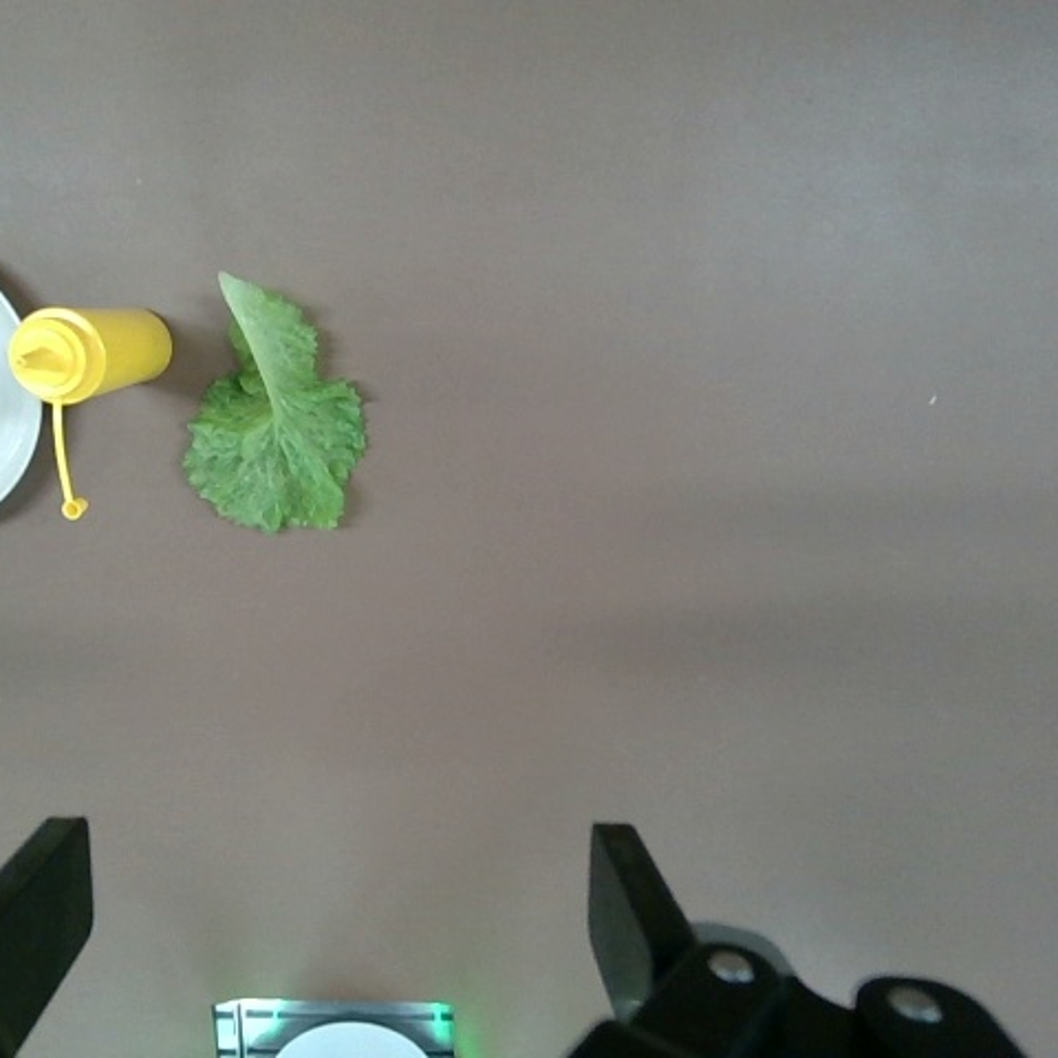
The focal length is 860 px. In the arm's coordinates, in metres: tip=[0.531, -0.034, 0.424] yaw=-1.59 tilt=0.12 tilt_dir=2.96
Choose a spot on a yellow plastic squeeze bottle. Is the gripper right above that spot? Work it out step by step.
Yellow plastic squeeze bottle: pixel (69, 353)
Going straight down, the gripper lands at: (394, 474)
Offset right in the image ≈ -0.153 m
Offset up in the image ≈ 0.086 m
Image right, in the arm's axes = (cos(yaw), sin(yaw)) = (cos(-1.59), sin(-1.59)) = (-0.019, -1.000)
Image up, in the arm's axes = (-sin(yaw), cos(yaw)) = (1.000, -0.019)
Move = offset right · image right + offset up · image up = -0.153 · (-0.019, -1.000) + 0.086 · (1.000, -0.019) = (0.089, 0.151) m
Goal = tip + move = (0.531, -0.034) + (0.089, 0.151) = (0.620, 0.117) m
Distance to move = √(0.089² + 0.151²) = 0.175 m
Lined up (within 0.02 m)? 0.175 ≥ 0.02, so no
